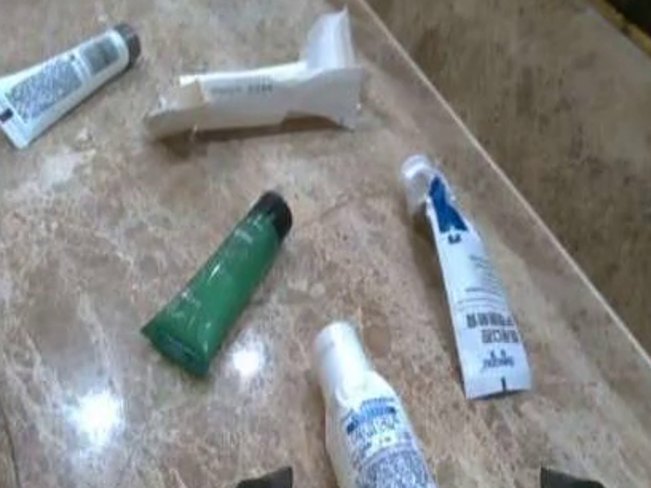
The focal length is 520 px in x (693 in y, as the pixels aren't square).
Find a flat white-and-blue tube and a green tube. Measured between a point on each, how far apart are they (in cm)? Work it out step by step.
Flat white-and-blue tube: at (466, 281), depth ≈ 32.7 cm
Green tube: at (214, 281), depth ≈ 28.0 cm
Difference in the image plane ≈ 14.3 cm
Depth difference = 32.7 − 28.0 = 4.7 cm
Distance = √(difference in the image plane² + depth difference²) = √(14.3² + 4.7²) = 15.1 cm
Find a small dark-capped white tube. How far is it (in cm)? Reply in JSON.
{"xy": [56, 80], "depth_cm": 33.6}
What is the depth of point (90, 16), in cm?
41.9
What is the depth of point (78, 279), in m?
0.277
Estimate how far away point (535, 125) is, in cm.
42.1
